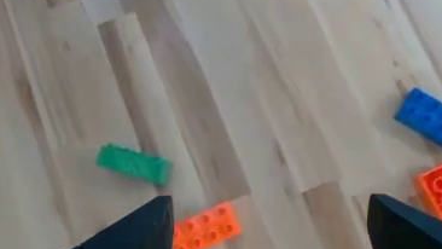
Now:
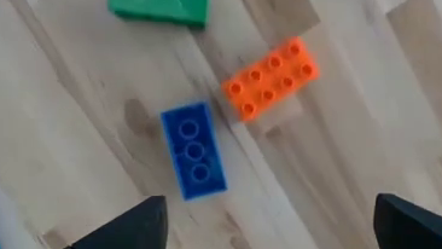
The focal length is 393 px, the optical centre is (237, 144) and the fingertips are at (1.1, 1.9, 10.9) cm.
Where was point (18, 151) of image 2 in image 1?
out of view
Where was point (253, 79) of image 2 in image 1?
[187, 228]
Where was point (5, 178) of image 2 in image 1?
out of view
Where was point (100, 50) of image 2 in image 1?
[89, 189]
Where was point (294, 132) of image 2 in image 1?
out of view
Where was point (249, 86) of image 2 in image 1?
[184, 233]
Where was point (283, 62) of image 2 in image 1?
[211, 219]
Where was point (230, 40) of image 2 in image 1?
[181, 196]
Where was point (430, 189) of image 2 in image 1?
out of view
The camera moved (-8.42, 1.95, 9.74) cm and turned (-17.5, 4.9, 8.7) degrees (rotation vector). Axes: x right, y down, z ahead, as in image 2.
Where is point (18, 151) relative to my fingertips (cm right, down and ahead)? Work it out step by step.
Same point in image 1: out of view, so can't triangulate
Depth: about 29.0 cm
Right of the camera: about -16.3 cm
Down from the camera: about 0.6 cm
Offset = (right, down, depth) - fingertips = (-16.3, 0.6, 29.0) - (1.1, 1.9, 10.9) = (-17.4, -1.3, 18.1) cm
Between the fingers? no
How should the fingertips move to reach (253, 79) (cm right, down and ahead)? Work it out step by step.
Same point in image 1: (187, 228)
Lens distortion: small
Without the rotation = (187, 228) rotated by (17.5, -4.9, -8.7) degrees = (158, 116)
Parallax in x = 158 - 253 = -95 px
Pixels from centre = 158 - 237 = -79 px
Depth = (focal length * move right - pixels from centre * move ahead) / parallax = (393 * (-8.42) - (-79) * 9.74) / (-95) = (-3309.06 - (-769.46)) / (-95) = -2539.6 / (-95) = 26.7 cm
Right of the camera = (x - centre x) * depth / focal length = (253 - 237) * 26.7 / 393 = 1.1 cm
Down from the camera = (y - centre y) * depth / focal length = (79 - 144) * 26.7 / 393 = -4.4 cm
Offset = (right, down, depth) - fingertips = (1.1, -4.4, 26.7) - (1.1, 1.9, 10.9) = (0.0, -6.3, 15.8) cm
Between the fingers? no
